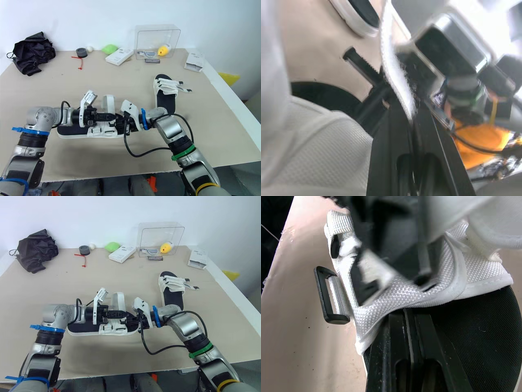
### What's the distance between the spot at pixel x=306, y=179 and the spot at pixel x=444, y=31? In m, please.
approximately 0.100 metres

### What's the z-distance of the spot at pixel x=450, y=13 from the camera? In m, please.
approximately 0.091 metres

### How much distance separates the camera from the spot at pixel x=444, y=31? In m, please.
approximately 0.090 metres

